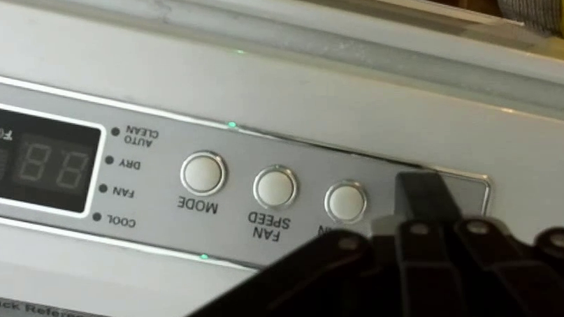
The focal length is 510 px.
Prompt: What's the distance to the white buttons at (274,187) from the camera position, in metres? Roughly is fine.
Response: 0.19

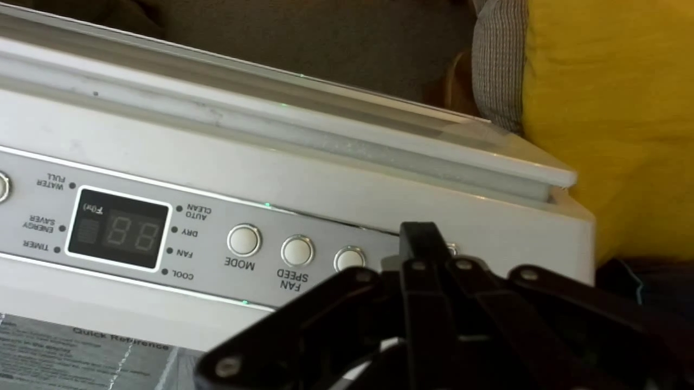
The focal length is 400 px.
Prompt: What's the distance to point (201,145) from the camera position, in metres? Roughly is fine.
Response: 0.19

